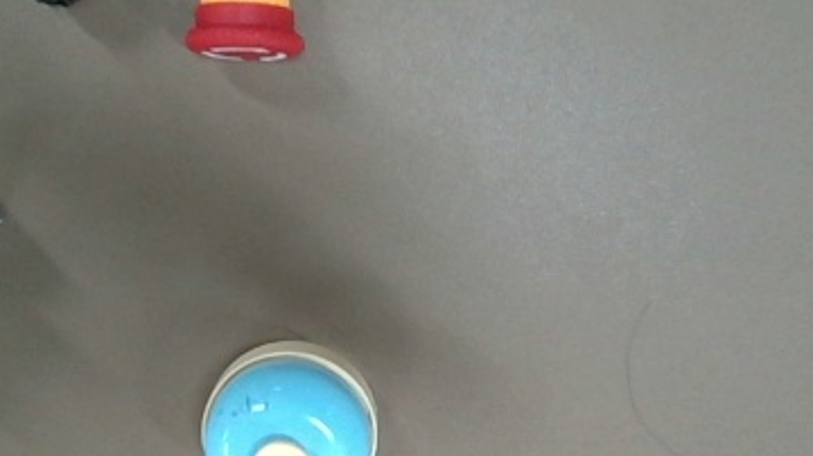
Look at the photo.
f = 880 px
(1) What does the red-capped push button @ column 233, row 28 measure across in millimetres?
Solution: 17 millimeters.
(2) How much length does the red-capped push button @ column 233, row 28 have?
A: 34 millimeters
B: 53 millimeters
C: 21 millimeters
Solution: A: 34 millimeters
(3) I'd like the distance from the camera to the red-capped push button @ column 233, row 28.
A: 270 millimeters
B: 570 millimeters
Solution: A: 270 millimeters
